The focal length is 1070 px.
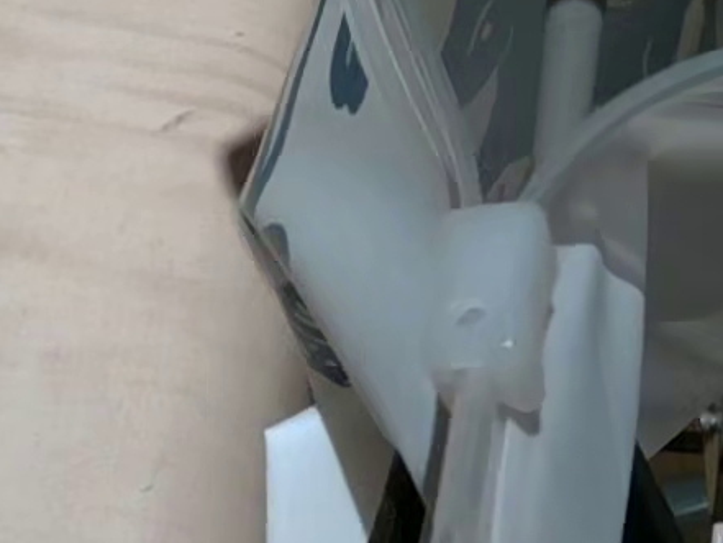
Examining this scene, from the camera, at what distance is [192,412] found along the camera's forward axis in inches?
10.13

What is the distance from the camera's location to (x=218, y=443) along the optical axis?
0.836 ft

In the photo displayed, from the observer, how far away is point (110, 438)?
0.823 feet

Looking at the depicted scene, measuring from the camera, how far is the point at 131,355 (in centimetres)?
26.5

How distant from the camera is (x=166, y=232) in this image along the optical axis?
0.288 metres

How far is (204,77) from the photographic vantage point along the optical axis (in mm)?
321

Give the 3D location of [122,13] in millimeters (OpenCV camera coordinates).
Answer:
(-72, -77, 335)

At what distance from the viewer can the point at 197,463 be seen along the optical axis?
25.0cm

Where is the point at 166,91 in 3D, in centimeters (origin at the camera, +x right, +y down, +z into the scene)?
(-5.6, -5.1, 31.7)

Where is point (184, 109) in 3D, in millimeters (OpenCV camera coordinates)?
(-51, -45, 314)

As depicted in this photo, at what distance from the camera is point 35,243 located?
0.930 ft

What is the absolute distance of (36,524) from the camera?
0.780 feet
